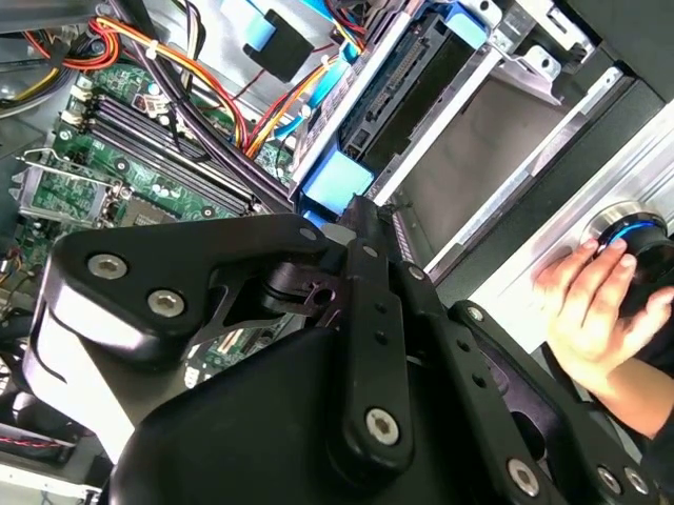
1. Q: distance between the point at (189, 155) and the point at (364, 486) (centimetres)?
~30.4 centimeters.
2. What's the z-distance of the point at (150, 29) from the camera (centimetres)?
~21.2 centimeters.
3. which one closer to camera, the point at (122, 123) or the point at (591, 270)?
The point at (122, 123).
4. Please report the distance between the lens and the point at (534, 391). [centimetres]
~9.9 centimeters.
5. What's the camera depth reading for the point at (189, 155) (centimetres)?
~32.0 centimeters.
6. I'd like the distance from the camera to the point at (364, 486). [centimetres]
~6.1 centimeters.
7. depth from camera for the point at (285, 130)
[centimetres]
~27.0 centimeters.
